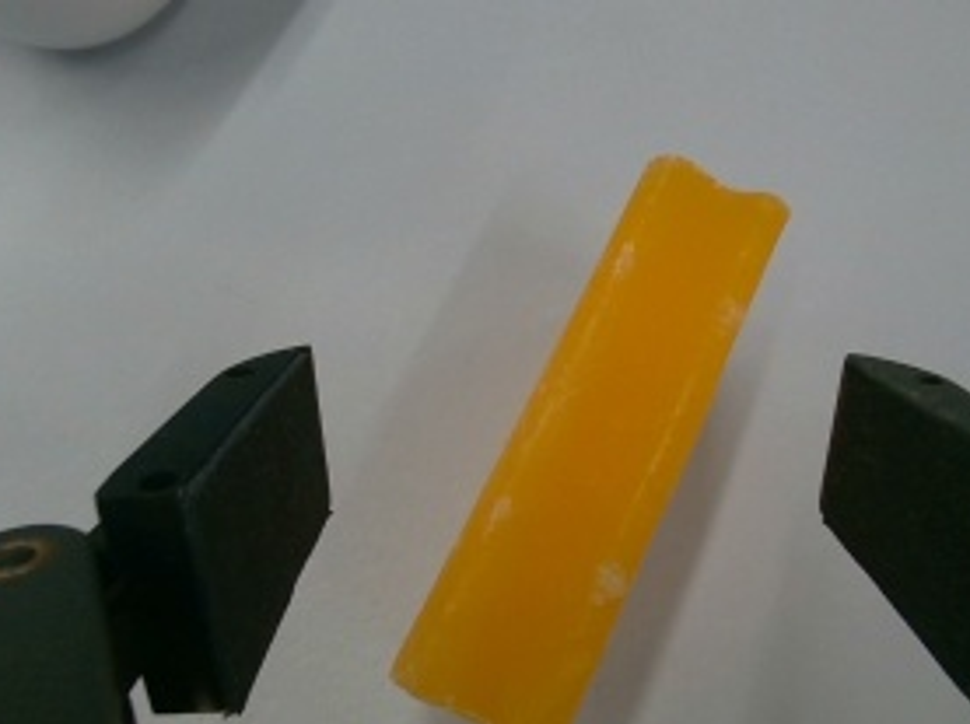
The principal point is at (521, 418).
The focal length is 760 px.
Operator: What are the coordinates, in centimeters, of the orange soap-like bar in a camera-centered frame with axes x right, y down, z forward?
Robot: (-0.2, 3.5, 11.7)
